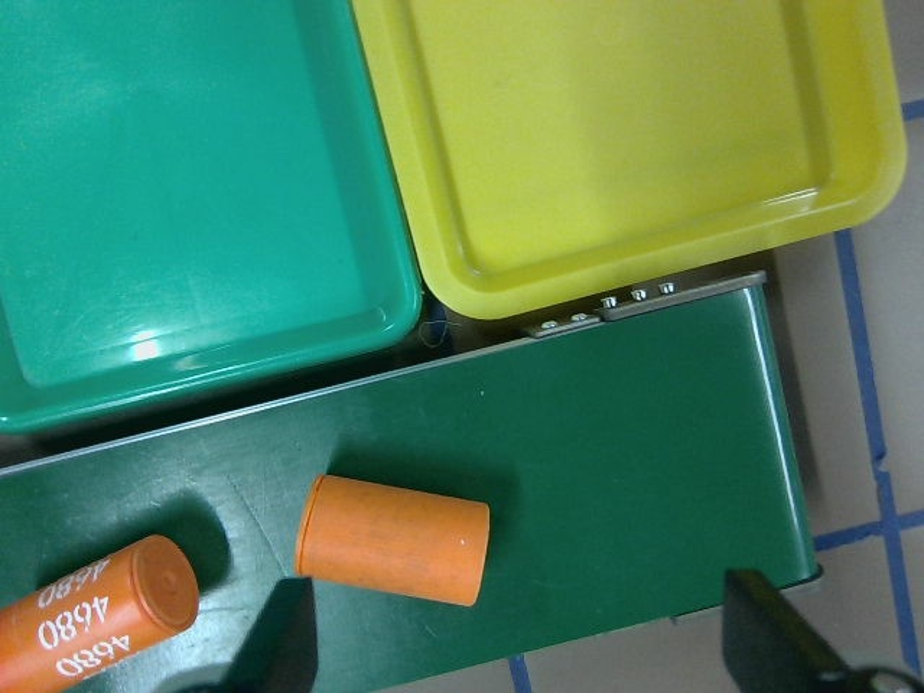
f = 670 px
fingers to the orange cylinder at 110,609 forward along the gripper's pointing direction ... 0.121 m
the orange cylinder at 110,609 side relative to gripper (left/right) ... left
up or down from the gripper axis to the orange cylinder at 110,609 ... down
